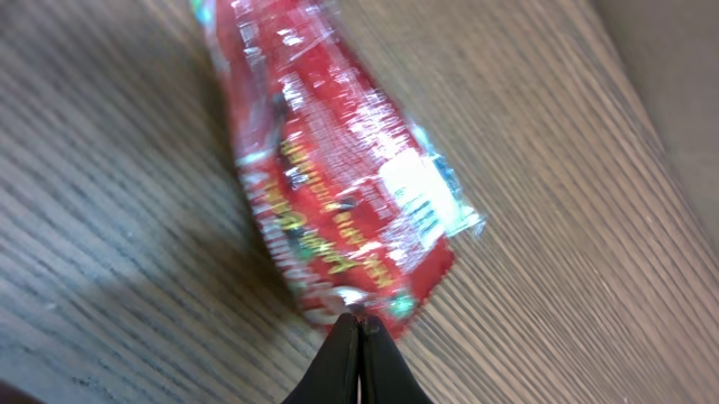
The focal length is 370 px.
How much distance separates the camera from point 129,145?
0.108m

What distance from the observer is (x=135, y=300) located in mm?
110

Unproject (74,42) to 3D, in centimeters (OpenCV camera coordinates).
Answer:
(-8.1, -4.6, 10.2)

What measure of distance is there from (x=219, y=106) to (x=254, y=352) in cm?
8.4

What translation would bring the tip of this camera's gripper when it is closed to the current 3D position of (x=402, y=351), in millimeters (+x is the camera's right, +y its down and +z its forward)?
(18, 26, 52)

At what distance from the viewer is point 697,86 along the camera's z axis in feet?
0.566

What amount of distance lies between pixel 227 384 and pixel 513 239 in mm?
131

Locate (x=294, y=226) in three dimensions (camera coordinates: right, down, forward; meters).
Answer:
(-0.019, 0.007, 0.107)

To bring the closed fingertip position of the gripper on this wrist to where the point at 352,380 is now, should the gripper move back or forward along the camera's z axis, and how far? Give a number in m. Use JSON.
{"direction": "back", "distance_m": 0.028}

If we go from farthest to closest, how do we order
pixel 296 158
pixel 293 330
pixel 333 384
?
pixel 293 330
pixel 296 158
pixel 333 384

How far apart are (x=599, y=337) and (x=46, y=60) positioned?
10.22 inches

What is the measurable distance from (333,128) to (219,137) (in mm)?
38

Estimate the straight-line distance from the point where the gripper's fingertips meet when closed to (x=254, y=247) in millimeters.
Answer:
49

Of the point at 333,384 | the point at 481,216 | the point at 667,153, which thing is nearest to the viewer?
the point at 333,384

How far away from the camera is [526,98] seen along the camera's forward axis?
0.545ft

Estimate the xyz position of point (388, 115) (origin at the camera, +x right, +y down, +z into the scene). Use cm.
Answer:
(0.9, -2.8, 11.5)

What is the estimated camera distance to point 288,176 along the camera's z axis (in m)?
0.106

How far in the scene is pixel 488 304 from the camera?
163mm

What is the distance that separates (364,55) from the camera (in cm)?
13.5

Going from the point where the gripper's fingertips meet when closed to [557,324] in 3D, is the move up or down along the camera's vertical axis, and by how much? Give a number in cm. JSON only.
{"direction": "down", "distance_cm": 2.7}

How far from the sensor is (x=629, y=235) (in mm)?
199

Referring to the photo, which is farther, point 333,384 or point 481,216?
point 481,216

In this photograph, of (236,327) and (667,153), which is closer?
(236,327)

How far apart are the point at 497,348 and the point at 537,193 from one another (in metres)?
0.075

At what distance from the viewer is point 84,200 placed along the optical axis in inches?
4.10

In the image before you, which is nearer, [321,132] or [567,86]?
[321,132]

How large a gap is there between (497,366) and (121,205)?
0.164 metres
